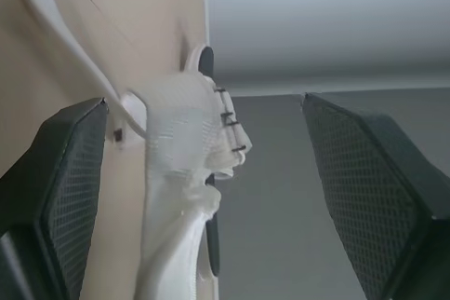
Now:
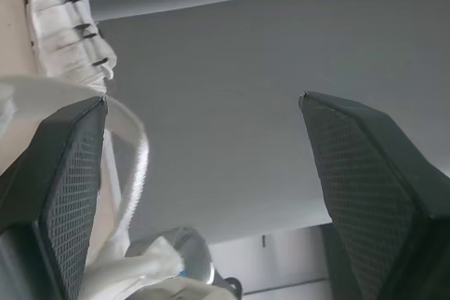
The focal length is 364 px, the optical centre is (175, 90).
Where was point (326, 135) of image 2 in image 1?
on the gripper
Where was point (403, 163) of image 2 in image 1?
on the gripper
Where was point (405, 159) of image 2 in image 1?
on the gripper
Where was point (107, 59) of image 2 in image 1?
[243, 146]
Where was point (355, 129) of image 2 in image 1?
on the gripper
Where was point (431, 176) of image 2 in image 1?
on the gripper
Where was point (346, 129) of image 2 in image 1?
on the gripper
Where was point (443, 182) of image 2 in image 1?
on the gripper
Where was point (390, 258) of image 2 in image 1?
on the gripper
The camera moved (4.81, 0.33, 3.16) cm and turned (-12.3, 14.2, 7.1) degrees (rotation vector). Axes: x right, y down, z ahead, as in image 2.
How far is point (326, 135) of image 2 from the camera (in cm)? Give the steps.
In image 1: it moves with the camera, so can't triangulate
Estimated depth ≈ 9.0 cm
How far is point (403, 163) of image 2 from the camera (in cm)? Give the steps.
In image 1: it moves with the camera, so can't triangulate
Estimated depth ≈ 6.4 cm
